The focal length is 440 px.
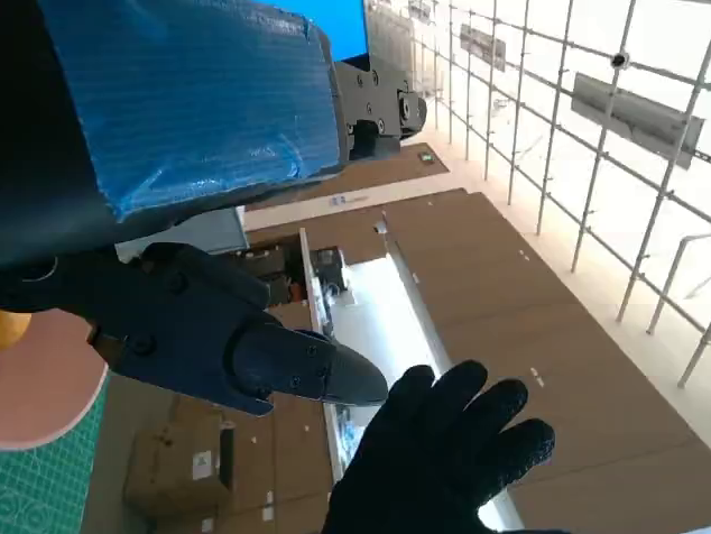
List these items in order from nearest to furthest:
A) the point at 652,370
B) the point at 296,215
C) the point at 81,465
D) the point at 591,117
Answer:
1. the point at 81,465
2. the point at 652,370
3. the point at 591,117
4. the point at 296,215

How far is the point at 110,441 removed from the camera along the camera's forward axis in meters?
1.602

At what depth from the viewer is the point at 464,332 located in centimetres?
238.8

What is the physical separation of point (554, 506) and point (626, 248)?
184.8cm

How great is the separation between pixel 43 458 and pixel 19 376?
11.4 centimetres

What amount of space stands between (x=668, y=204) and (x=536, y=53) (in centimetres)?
157.6

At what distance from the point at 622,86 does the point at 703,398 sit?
6.024 ft

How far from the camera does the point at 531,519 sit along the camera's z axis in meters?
1.611

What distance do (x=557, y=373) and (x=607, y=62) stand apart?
200.7 centimetres

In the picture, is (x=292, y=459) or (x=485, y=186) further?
(x=485, y=186)

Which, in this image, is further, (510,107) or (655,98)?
(510,107)

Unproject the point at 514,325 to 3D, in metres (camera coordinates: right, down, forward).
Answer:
(0.857, 0.319, 2.375)

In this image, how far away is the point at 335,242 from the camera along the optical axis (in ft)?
10.739

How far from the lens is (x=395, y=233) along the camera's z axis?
3.229 m

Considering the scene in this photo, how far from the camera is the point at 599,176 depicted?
298.2 cm

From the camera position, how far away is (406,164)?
4.252 meters

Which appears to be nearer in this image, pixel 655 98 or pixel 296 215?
pixel 655 98

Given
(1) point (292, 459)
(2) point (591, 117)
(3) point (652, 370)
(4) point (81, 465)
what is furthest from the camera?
(2) point (591, 117)

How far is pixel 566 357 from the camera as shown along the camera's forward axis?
2.168 m

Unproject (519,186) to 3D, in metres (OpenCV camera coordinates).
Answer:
(1.393, -0.679, 3.736)

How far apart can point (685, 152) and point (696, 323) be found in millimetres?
935

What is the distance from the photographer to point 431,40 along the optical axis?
469.7cm

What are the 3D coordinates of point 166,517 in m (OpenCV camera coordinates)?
(-0.747, 0.991, 1.708)
